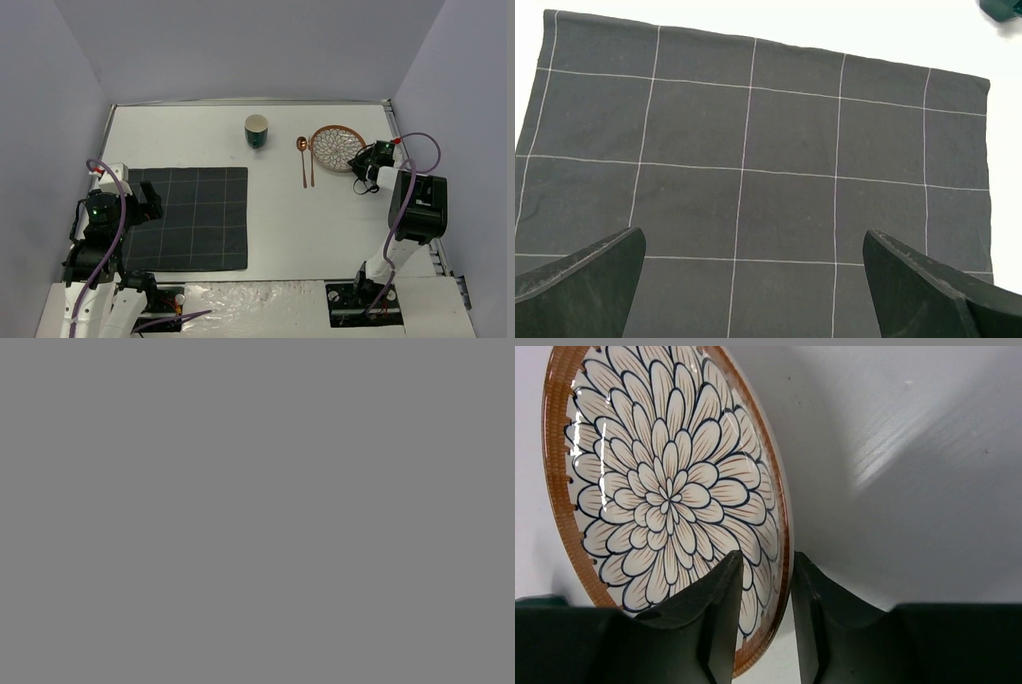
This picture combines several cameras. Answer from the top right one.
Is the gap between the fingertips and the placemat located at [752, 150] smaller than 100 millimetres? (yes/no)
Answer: No.
